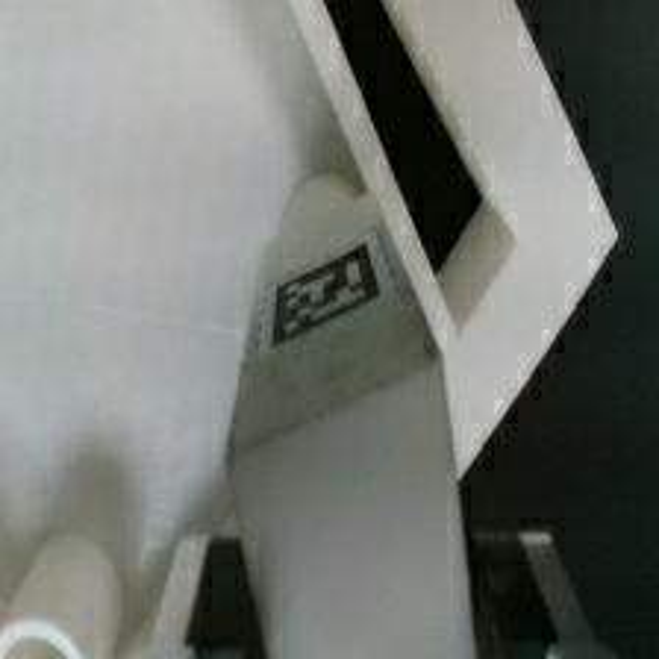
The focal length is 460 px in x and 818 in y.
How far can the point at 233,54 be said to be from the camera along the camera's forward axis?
13.5cm

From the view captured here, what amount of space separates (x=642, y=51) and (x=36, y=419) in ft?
0.669

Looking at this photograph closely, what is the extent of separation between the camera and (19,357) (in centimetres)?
15.1

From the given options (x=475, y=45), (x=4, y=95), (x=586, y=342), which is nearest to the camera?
(x=475, y=45)

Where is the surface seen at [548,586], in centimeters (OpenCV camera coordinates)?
(3.5, 2.4, 7.6)

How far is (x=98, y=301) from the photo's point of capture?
0.149 metres

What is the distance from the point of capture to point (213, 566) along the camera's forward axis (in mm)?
78

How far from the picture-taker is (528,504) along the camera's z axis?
171mm

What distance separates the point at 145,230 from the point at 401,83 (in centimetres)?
8.2

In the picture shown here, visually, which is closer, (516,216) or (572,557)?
(516,216)

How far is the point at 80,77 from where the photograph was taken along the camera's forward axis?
0.135 meters

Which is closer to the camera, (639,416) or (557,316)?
(557,316)

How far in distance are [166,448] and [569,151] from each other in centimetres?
13.4

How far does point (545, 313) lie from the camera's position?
126mm

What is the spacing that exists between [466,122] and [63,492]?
148mm

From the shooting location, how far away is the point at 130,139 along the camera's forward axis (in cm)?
13.9

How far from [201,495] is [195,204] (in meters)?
0.059

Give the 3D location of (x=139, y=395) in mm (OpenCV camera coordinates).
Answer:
(-65, 13, 156)

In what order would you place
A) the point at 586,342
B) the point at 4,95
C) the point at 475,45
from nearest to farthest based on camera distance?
1. the point at 475,45
2. the point at 4,95
3. the point at 586,342

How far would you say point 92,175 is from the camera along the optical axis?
14.1 centimetres

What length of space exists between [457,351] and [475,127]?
1.35 inches

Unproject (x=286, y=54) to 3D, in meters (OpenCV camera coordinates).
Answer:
(-0.014, -0.044, 0.136)

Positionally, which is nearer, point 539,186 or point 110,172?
point 539,186
